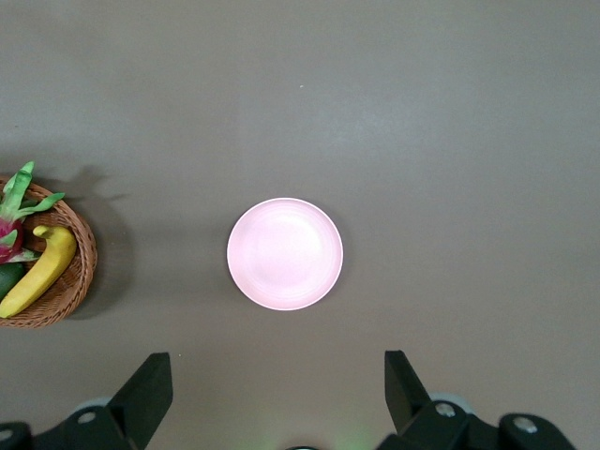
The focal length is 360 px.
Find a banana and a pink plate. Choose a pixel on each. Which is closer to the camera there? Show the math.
Banana: at (61, 244), depth ≈ 56.8 cm
Pink plate: at (284, 247), depth ≈ 63.2 cm
Depths: 56.8 < 63.2
Answer: banana
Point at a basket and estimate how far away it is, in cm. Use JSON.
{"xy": [66, 294], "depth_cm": 61.8}
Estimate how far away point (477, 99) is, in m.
0.60
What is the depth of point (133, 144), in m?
0.61
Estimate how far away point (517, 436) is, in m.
0.09
